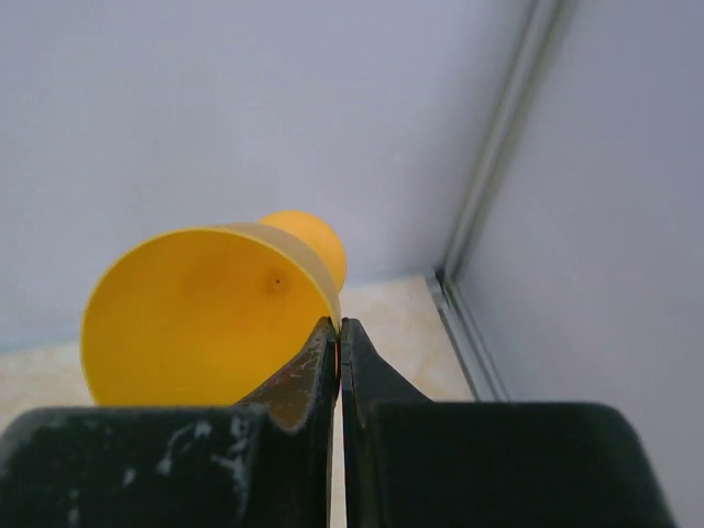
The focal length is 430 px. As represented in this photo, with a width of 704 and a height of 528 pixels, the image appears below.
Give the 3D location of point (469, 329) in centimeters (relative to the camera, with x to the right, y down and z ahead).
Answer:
(17.1, 9.0, 62.8)

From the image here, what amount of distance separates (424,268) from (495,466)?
0.652 m

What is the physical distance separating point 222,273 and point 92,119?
0.282 metres

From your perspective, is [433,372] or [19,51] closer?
[19,51]

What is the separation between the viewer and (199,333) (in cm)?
18.0

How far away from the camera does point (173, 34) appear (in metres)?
0.333

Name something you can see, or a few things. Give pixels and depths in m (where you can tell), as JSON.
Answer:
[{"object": "orange wine glass", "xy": [210, 319]}, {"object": "corner rail", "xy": [501, 144], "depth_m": 0.471}]

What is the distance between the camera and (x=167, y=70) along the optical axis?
354mm

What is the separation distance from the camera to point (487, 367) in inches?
23.37

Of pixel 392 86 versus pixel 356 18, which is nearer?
pixel 356 18

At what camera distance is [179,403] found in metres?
0.158

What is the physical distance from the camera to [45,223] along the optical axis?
44.9cm

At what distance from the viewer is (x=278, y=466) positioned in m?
0.037

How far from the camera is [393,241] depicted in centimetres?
61.5

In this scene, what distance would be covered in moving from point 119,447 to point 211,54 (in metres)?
0.384

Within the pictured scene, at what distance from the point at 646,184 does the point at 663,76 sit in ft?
0.243

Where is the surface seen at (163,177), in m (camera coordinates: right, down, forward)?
(-0.192, -0.092, 0.437)
